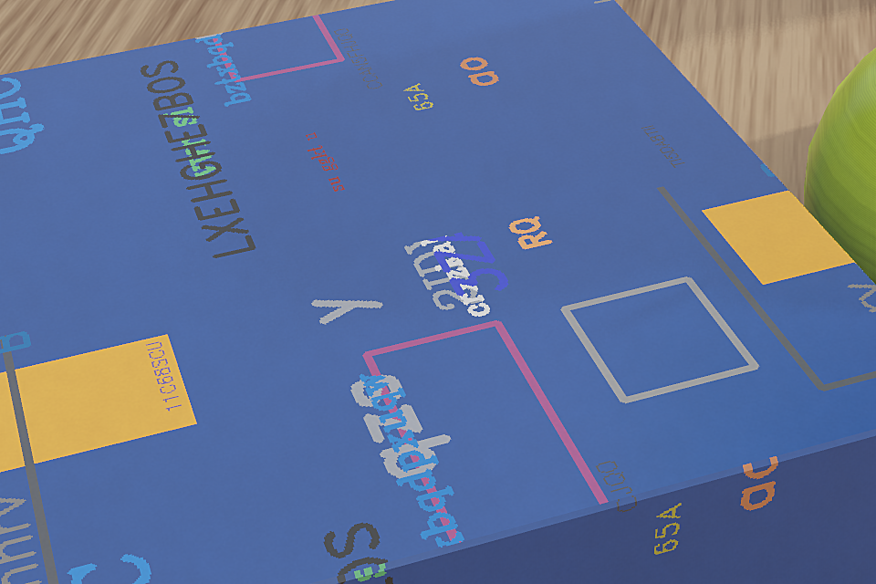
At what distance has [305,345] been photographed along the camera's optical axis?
300mm

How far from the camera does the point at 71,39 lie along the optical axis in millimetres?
504

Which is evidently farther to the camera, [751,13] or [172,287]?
[751,13]

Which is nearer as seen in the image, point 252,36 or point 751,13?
point 252,36

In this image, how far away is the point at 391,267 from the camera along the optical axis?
0.318m

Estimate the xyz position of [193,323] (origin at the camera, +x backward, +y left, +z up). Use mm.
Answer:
(-306, 46, -6)

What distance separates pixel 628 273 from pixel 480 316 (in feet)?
0.102

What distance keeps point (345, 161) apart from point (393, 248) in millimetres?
34

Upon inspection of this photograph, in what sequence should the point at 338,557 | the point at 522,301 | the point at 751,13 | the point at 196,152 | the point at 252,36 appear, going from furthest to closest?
1. the point at 751,13
2. the point at 252,36
3. the point at 196,152
4. the point at 522,301
5. the point at 338,557

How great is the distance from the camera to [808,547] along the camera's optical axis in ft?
0.949

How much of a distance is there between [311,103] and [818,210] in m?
0.114

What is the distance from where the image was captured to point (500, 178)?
341 mm

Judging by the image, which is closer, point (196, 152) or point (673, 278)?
point (673, 278)

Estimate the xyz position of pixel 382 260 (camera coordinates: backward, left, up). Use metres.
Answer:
(-0.320, 0.011, 0.006)

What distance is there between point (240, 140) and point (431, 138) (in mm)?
42

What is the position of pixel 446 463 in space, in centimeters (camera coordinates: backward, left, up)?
(-27.4, -0.1, -2.9)

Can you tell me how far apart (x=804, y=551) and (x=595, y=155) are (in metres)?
0.099

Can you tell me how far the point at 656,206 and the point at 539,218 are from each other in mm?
24

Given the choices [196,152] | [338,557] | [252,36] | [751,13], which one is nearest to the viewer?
[338,557]

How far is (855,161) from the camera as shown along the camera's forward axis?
1.101 ft

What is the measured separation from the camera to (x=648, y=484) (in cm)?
26.9

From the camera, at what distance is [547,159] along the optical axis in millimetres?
346

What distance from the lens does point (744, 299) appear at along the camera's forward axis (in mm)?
306
